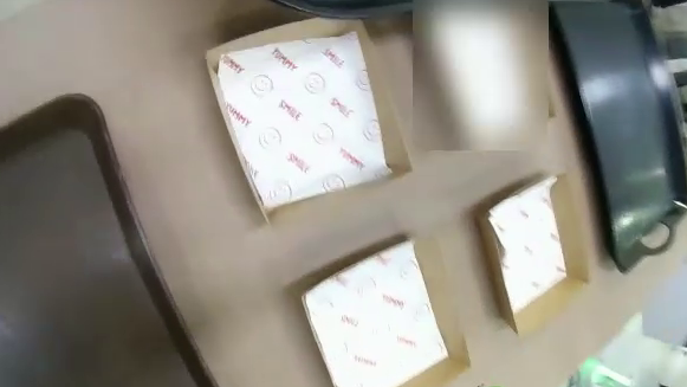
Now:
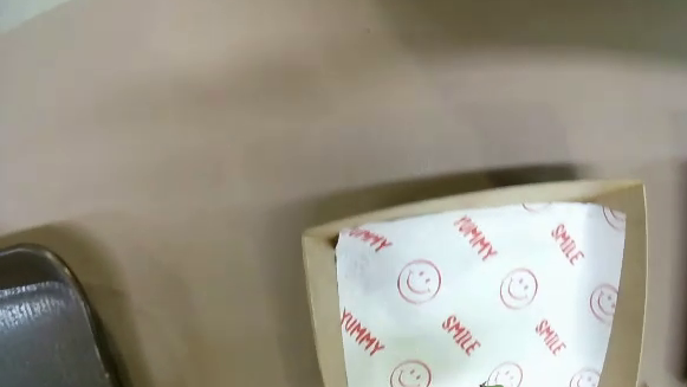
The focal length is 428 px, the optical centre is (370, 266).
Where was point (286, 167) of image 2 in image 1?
[189, 44]
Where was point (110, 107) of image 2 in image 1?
[97, 32]
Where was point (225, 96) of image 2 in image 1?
[156, 19]
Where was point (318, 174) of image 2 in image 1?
[205, 45]
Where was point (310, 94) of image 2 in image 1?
[196, 12]
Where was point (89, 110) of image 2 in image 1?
[85, 36]
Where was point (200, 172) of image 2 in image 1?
[148, 53]
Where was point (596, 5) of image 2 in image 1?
out of view
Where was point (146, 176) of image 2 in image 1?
[120, 60]
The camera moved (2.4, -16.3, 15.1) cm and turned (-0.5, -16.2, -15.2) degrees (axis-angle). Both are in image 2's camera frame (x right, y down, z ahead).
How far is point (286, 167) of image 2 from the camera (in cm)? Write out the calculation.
Same point in image 1: (189, 44)
Lens distortion: too large to triangulate
Depth by eye ≈ 16.0 cm
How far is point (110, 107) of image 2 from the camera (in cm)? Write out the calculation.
Same point in image 1: (97, 32)
Lens distortion: too large to triangulate
Depth by eye ≈ 14.5 cm
